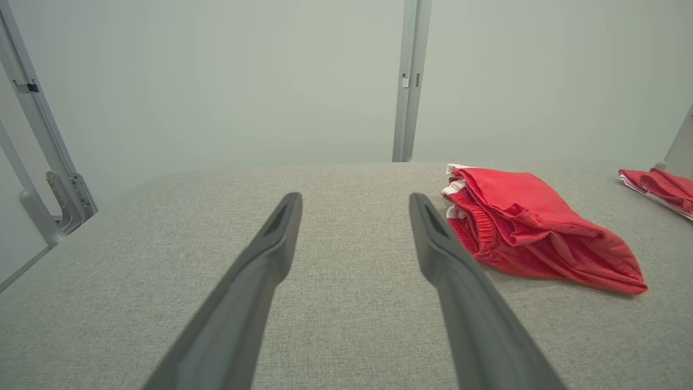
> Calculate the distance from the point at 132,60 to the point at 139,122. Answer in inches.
~6.4 in
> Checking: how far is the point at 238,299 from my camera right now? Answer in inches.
~2.5 in
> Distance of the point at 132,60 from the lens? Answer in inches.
~25.9 in
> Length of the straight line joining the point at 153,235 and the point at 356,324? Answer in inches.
~10.6 in
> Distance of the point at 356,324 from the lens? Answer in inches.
~9.0 in
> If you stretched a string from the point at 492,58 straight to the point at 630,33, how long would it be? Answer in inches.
~16.4 in
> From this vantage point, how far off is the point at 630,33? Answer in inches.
~27.9 in
